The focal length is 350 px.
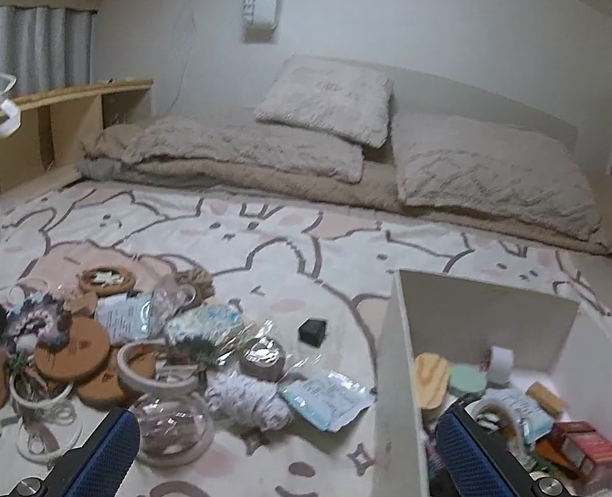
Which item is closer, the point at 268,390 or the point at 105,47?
the point at 268,390

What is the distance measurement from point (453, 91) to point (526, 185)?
1.608ft

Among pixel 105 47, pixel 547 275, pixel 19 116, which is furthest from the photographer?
pixel 105 47

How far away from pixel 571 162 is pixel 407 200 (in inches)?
26.17

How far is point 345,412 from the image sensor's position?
29.7cm

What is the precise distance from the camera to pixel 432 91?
1146 millimetres

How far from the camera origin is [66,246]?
58.4 centimetres

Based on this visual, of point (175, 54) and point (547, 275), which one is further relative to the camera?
point (175, 54)

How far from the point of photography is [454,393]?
0.34 metres

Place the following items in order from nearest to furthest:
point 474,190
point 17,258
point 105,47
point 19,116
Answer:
point 19,116 → point 17,258 → point 474,190 → point 105,47

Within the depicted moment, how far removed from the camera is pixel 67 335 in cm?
32.3

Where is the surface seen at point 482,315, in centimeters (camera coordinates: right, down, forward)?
(21.0, 7.2, 37.3)

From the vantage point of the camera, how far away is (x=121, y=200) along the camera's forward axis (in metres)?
0.80

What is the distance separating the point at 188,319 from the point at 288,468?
0.729 ft

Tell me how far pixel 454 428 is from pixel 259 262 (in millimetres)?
513

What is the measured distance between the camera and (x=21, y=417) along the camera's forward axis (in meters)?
0.25

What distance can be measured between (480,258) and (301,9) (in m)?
1.05

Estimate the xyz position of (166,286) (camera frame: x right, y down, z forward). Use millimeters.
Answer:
(-178, 45, 423)

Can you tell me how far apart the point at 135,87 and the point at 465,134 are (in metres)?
1.17

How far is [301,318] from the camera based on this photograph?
17.99 inches

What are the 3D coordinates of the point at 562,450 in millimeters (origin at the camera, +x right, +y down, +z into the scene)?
(266, 186, 239)

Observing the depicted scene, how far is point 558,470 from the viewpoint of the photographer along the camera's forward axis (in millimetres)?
227

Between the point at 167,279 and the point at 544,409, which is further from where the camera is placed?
the point at 167,279
